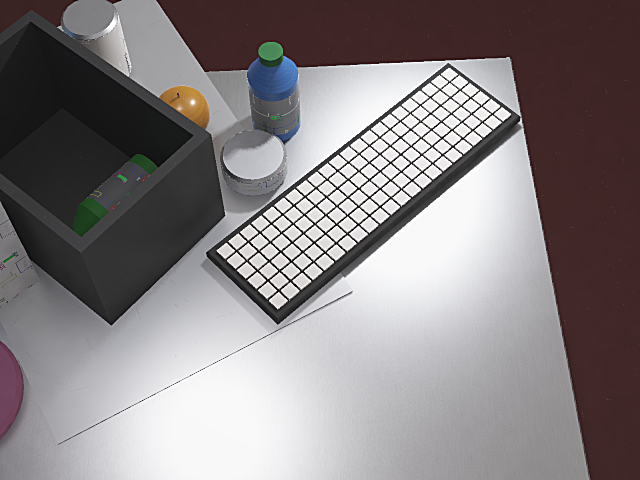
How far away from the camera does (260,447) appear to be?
115.0 centimetres

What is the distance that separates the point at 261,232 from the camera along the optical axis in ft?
4.189

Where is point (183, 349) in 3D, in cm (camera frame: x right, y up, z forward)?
(-16.0, -12.8, 121.1)

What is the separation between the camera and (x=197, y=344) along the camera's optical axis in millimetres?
1214

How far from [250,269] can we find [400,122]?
29.0 centimetres

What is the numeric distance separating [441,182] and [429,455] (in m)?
0.356

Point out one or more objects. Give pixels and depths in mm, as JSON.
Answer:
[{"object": "keyboard", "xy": [361, 192], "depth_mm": 1302}, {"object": "can", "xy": [254, 162], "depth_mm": 1306}]

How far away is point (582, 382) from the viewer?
6.077 ft

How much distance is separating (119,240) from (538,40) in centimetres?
140.8

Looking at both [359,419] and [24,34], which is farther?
[24,34]

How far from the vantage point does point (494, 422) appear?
1161 mm

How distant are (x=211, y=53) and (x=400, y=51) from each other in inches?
16.28

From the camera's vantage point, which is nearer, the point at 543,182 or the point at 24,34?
the point at 24,34

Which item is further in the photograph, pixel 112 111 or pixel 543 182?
pixel 543 182

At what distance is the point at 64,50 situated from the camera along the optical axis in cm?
124.6

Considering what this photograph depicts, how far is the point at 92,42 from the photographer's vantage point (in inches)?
52.30

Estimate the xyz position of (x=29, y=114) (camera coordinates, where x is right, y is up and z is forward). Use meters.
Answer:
(-0.379, 0.164, 1.351)

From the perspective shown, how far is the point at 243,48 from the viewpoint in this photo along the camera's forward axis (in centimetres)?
227.5
